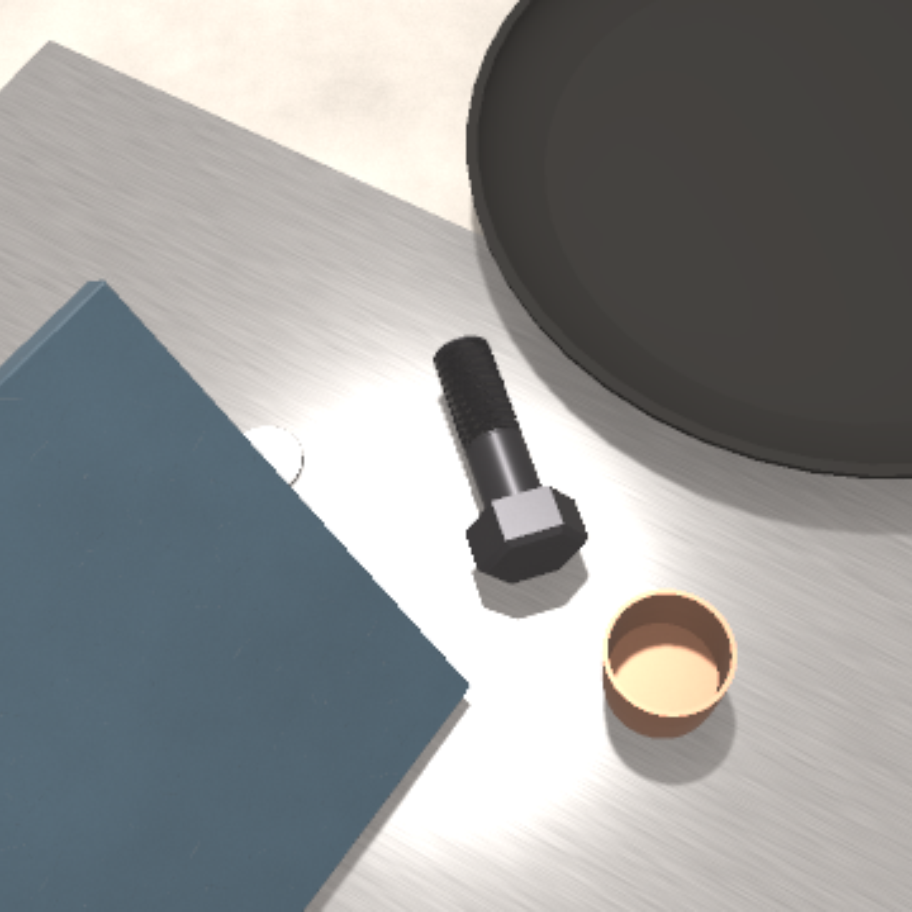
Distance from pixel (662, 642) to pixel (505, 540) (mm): 46 millimetres
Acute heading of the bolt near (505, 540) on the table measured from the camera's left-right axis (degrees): 73 degrees
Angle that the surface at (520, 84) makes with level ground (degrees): 28 degrees
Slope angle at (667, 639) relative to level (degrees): 1 degree
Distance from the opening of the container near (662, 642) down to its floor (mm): 16 millimetres
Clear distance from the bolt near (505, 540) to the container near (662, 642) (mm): 21 millimetres
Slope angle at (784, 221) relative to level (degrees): 0 degrees
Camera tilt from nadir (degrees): 28 degrees
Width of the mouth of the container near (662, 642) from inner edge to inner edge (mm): 28 millimetres
